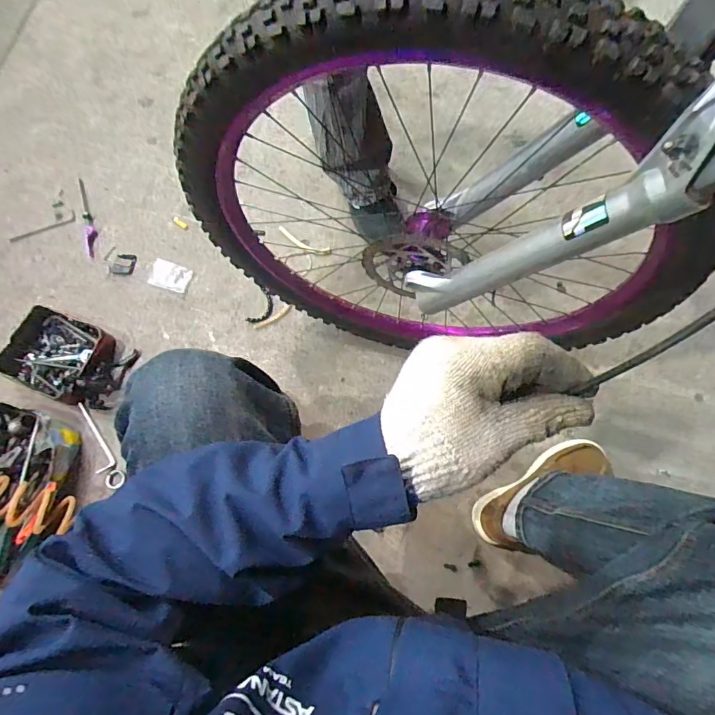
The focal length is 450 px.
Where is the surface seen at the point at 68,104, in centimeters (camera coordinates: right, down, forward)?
(-59.8, -52.4, 93.9)

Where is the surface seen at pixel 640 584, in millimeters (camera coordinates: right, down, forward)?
(270, 216, 432)

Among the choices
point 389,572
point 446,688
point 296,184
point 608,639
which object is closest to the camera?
point 446,688

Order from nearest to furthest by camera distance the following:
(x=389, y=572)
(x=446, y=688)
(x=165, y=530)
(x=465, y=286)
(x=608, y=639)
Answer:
(x=446, y=688)
(x=165, y=530)
(x=608, y=639)
(x=465, y=286)
(x=389, y=572)

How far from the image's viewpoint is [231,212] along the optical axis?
0.616 m

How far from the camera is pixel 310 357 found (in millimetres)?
917

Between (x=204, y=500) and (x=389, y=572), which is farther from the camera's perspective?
(x=389, y=572)

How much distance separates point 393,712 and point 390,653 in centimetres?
3.1

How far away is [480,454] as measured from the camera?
27.1 cm

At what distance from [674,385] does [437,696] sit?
926 millimetres

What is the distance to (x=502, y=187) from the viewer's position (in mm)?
536

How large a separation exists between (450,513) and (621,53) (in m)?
0.739

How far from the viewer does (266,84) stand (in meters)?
0.411

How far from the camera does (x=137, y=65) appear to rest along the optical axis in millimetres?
1003

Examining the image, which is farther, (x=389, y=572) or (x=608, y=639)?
(x=389, y=572)

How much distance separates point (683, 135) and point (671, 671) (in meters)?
0.431

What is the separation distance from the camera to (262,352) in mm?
921

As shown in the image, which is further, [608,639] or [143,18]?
[143,18]

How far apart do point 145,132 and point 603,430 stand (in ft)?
3.693

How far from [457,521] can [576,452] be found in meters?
0.250

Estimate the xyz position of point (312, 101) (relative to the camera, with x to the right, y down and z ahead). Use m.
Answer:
(-0.073, -0.418, 0.741)

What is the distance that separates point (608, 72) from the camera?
329 mm

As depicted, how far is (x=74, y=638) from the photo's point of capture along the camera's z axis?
0.810 ft
